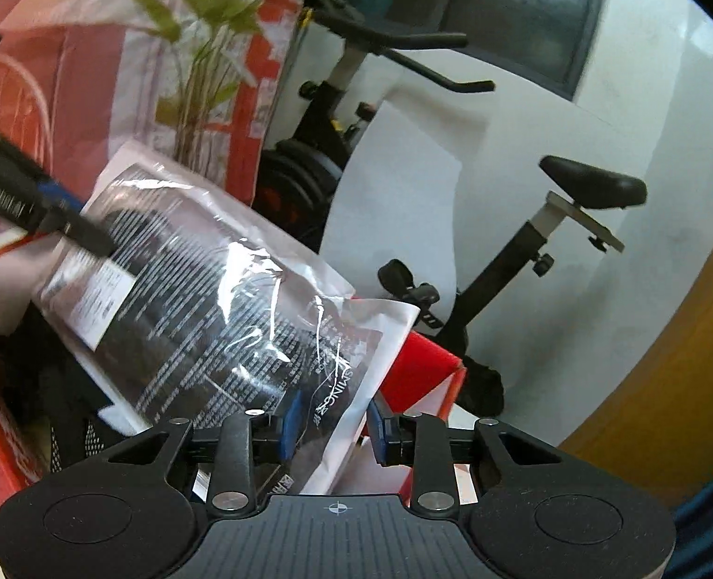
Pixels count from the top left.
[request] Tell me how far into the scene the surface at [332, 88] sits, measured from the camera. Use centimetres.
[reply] 76.9 cm
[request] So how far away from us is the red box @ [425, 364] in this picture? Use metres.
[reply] 0.229 m
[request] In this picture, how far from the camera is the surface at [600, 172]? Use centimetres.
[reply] 52.5 cm
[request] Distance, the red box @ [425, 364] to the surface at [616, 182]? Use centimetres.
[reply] 57.2 cm
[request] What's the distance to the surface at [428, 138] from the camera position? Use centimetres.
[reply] 86.8 cm
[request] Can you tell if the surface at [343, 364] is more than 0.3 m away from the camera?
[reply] no
